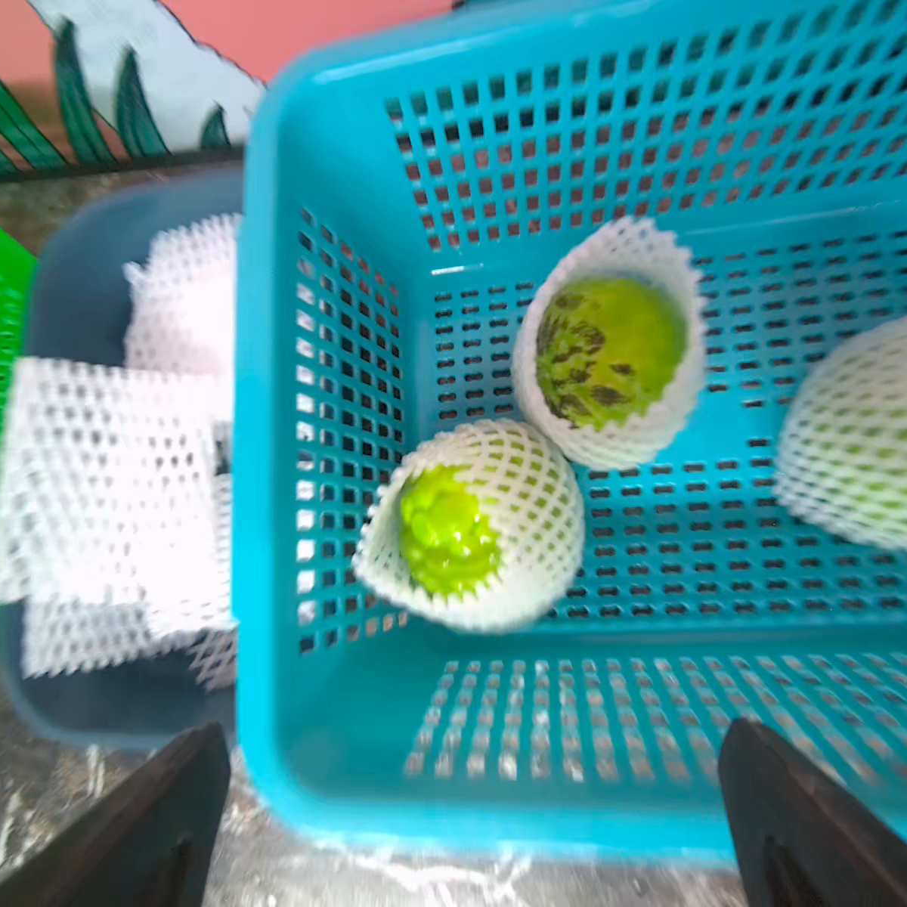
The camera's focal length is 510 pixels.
| the bare yellow-green custard apple near x=610, y=332 alignment move from the tool axis (cm; positive means right and up) | +5.4, +4.3 |
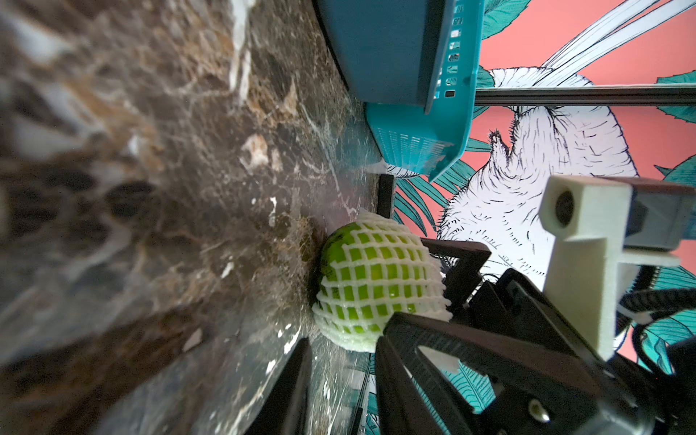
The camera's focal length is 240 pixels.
| the blue basket near x=421, y=138 alignment move from the tool axis (cm; count right and up as positive) | +8.7, +3.4 |
